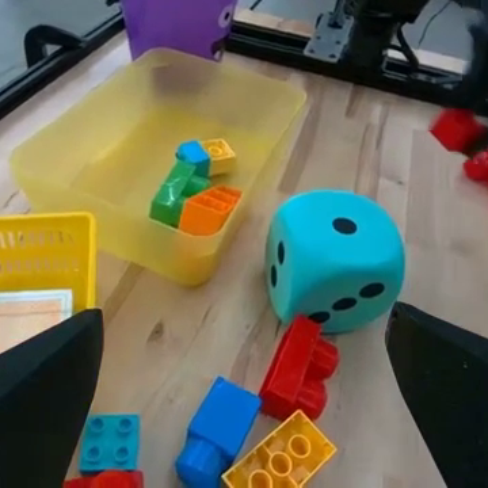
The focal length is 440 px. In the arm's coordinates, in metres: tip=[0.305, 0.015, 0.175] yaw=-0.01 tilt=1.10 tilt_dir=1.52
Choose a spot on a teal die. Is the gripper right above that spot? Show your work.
Teal die: pixel (335, 244)
Going straight down, the gripper lands: below the image
Error right in the image: about 0.085 m
Error up in the image: about 0.139 m
Image right, in the arm's axes = (cos(yaw), sin(yaw)) = (cos(-0.01), sin(-0.01)) = (1.000, -0.010)
Image up, in the arm's axes = (-sin(yaw), cos(yaw)) = (0.010, 1.000)
Move = error right * image right + error up * image up = 0.085 * (1.000, -0.010) + 0.139 * (0.010, 1.000) = (0.086, 0.138) m
Target = tip + move = (0.305, 0.015) + (0.086, 0.138) = (0.391, 0.153) m
Length of the move = sqrt(0.086^2 + 0.138^2) = 0.163 m
Lined up (within 0.02 m)? 0.163 >= 0.02, so no
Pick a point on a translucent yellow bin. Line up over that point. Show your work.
Translucent yellow bin: pixel (91, 167)
Going straight down, the gripper lands: below the image
Error right in the image: about -0.113 m
Error up in the image: about 0.306 m
Image right, in the arm's axes = (cos(yaw), sin(yaw)) = (cos(-0.01), sin(-0.01)) = (1.000, -0.010)
Image up, in the arm's axes = (-sin(yaw), cos(yaw)) = (0.010, 1.000)
Move = error right * image right + error up * image up = -0.113 * (1.000, -0.010) + 0.306 * (0.010, 1.000) = (-0.110, 0.307) m
Target = tip + move = (0.305, 0.015) + (-0.110, 0.307) = (0.195, 0.322) m
Length of the move = sqrt((-0.110)^2 + 0.307^2) = 0.326 m
Lined up before moving (within 0.02 m)? 0.326 >= 0.02, so no
